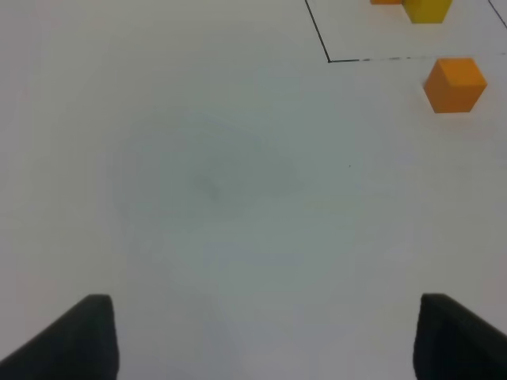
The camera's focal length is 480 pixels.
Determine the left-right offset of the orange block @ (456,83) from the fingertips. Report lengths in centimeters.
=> 19.0 centimeters right
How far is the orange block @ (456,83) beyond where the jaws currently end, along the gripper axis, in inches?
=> 14.5 inches
